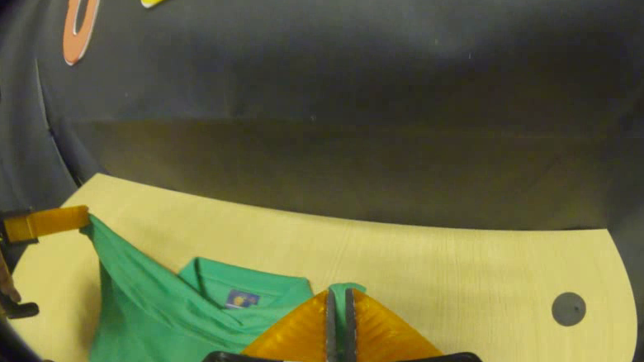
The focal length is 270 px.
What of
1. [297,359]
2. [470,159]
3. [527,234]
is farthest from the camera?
[527,234]

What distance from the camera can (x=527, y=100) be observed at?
14.3cm

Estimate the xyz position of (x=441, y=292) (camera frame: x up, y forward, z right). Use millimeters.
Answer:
(-132, 229, 120)

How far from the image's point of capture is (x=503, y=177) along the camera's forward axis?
20.8cm

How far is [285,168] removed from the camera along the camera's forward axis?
0.281m

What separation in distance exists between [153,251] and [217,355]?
0.323 meters

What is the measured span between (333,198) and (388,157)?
9.8cm

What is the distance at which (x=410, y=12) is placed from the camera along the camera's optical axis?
0.432 feet

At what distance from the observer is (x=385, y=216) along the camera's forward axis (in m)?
0.309

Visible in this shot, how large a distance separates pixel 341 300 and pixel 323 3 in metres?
0.215

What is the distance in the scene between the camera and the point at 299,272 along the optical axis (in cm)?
27.7

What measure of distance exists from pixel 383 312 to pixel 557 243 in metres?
0.308

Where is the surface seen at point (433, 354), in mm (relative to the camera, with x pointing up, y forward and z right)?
(-74, 72, 39)

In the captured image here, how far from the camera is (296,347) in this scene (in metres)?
0.082

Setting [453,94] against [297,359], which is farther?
[453,94]

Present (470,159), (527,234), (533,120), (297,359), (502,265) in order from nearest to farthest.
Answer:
(297,359) → (533,120) → (470,159) → (502,265) → (527,234)

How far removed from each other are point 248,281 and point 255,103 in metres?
0.207

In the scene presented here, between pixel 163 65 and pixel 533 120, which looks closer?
pixel 533 120

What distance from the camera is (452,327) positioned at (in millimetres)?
192

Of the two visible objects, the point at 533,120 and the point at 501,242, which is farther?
the point at 501,242

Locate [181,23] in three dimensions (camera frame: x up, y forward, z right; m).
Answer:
(0.173, 0.188, -0.144)

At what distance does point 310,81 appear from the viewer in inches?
7.54

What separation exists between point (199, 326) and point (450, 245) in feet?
0.980
